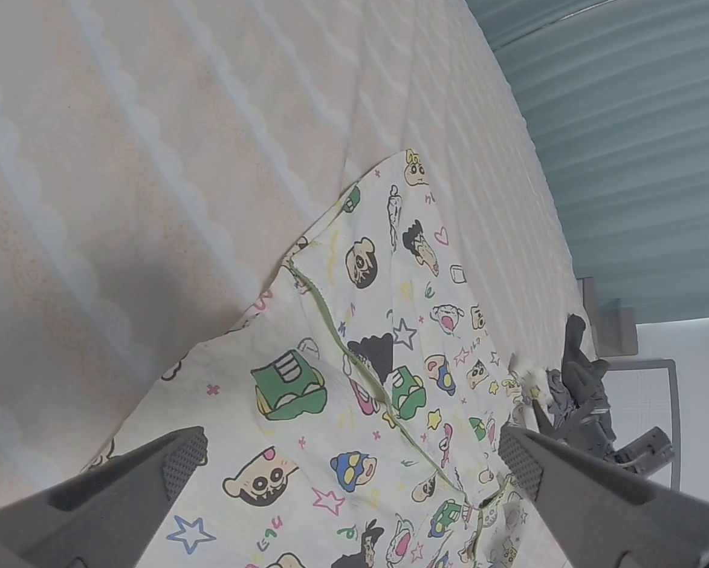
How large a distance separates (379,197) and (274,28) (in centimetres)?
18.7

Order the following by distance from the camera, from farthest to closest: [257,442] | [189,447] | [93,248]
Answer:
[257,442] → [93,248] → [189,447]

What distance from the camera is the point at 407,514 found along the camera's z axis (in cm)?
26.2

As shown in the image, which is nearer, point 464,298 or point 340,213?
point 340,213

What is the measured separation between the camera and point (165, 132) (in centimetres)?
16.1

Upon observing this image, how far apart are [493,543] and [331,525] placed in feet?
1.230

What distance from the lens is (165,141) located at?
16.2 cm

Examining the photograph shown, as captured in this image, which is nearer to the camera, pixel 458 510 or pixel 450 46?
pixel 458 510

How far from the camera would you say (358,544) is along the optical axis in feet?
0.672

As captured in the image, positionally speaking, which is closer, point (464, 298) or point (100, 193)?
point (100, 193)

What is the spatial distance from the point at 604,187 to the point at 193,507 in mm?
1680

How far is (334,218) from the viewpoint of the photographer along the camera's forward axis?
23.7 cm

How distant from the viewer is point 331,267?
231 mm

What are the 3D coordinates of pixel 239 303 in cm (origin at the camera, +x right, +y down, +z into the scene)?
(-7.0, 1.2, 18.3)

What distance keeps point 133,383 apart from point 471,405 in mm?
363

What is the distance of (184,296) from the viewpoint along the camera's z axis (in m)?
0.162

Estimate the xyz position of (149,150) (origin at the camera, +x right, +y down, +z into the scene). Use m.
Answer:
(-0.120, -0.078, 0.154)

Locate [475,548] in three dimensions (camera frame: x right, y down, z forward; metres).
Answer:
(0.166, 0.362, 0.335)

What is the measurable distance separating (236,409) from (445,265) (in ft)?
0.916

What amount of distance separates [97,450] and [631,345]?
209.5 cm

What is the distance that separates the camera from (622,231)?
1225 mm

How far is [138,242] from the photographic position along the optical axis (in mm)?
147

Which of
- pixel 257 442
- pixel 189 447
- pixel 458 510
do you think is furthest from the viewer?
pixel 458 510
